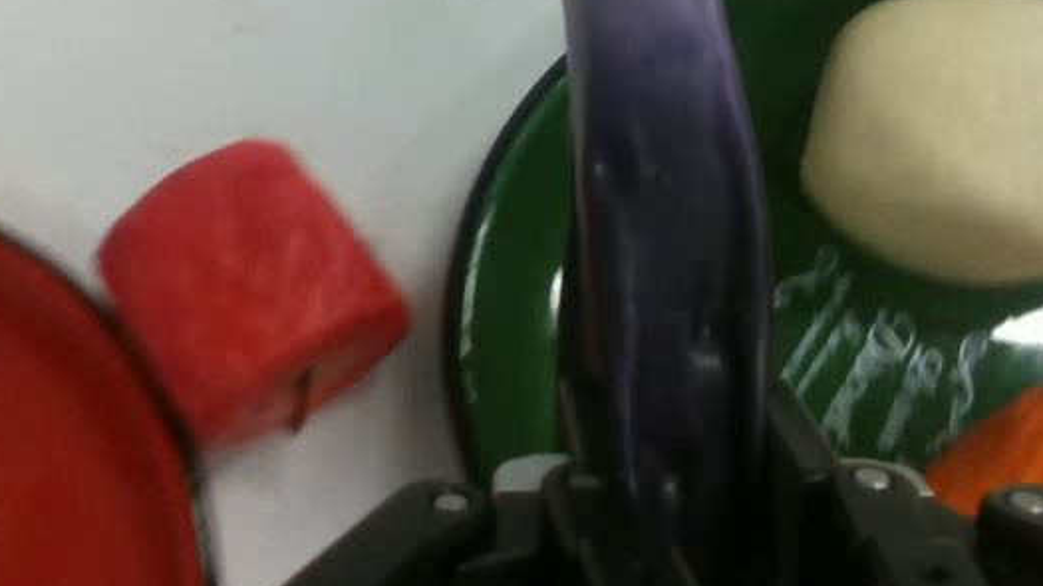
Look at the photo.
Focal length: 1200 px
Would the centre of the photo get closer to the orange block seen at (1038, 455) if the orange block seen at (1038, 455) were nudged slightly rightward? Answer: no
Does nudging the red block seen at (253, 291) toward the right edge of the picture mean closing in on the orange block seen at (1038, 455) sideways? Answer: yes
Suppose a cable pulls the red block seen at (253, 291) and the long purple eggplant toward the lens at the same speed. Does the red block seen at (253, 291) arrive first? Answer: no
Counting the red block seen at (253, 291) and the long purple eggplant, how many lie further right in the image than the long purple eggplant: none or one? Answer: none
